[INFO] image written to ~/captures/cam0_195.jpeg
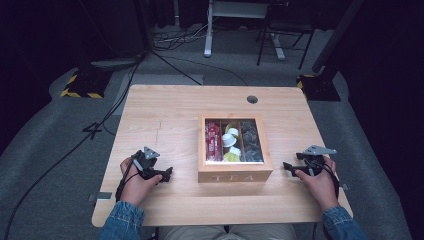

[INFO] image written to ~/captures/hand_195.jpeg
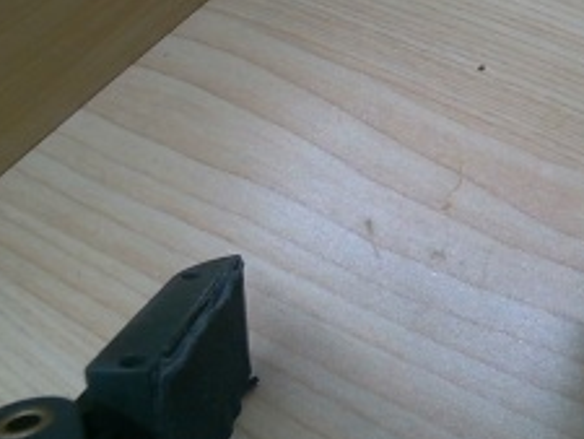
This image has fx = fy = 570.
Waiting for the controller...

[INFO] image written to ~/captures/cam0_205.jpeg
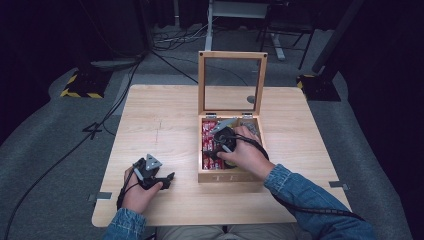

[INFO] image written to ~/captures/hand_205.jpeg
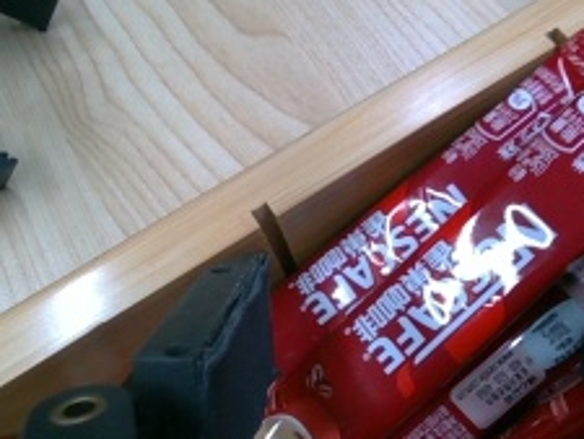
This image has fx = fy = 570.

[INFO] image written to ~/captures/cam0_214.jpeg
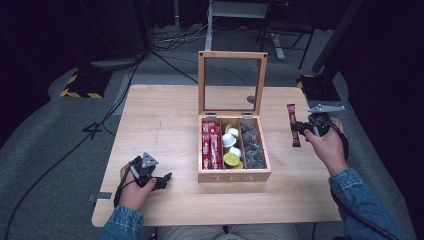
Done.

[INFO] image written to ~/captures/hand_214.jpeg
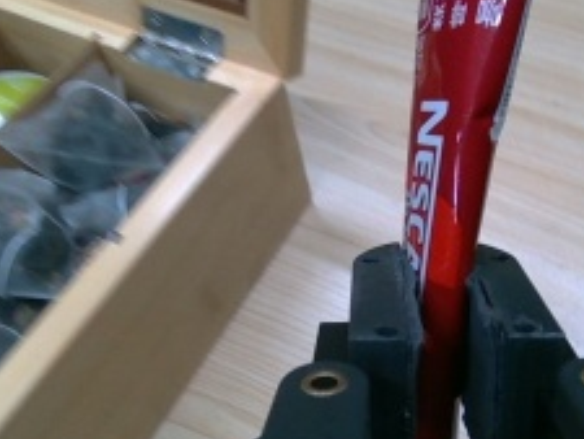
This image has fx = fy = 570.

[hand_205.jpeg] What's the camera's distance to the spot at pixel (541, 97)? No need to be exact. Around 4 inches.
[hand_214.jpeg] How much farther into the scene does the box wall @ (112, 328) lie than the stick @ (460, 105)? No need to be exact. Around 4 inches.
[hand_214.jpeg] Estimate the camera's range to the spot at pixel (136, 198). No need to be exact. Around 8 inches.
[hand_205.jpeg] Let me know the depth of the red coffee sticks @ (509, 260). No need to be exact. Around 4 inches.
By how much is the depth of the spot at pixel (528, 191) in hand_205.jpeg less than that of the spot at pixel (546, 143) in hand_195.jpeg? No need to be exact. 1 inch.
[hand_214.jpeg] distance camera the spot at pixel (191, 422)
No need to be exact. Around 9 inches.
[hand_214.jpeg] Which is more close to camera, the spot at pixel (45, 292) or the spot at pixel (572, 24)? The spot at pixel (45, 292).
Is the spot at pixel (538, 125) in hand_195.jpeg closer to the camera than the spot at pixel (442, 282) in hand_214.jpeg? No.
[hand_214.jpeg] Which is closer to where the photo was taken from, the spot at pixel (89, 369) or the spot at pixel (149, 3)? The spot at pixel (89, 369).
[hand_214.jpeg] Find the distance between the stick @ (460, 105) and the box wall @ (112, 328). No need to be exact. Around 5 inches.
